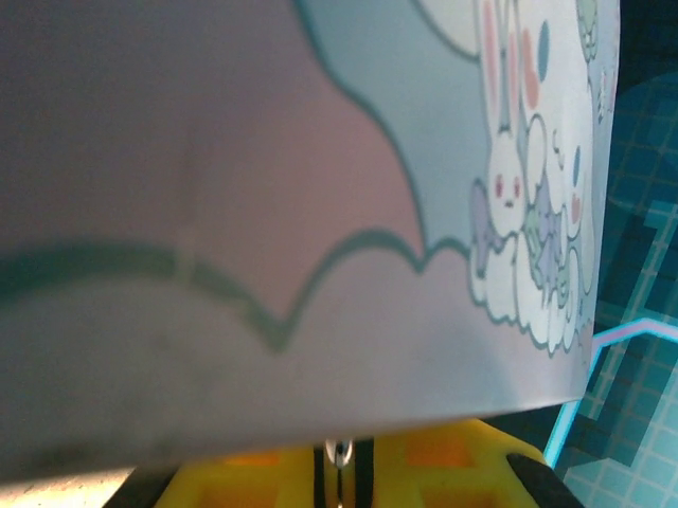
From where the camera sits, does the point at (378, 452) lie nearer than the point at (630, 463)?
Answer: yes
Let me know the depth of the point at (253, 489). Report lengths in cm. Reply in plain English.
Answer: 5.7 cm.
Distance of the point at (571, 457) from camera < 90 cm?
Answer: yes
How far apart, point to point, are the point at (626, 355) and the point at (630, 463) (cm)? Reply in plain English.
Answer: It comes to 14.1 cm.
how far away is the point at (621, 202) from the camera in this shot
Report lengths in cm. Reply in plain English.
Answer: Around 53.6 cm.
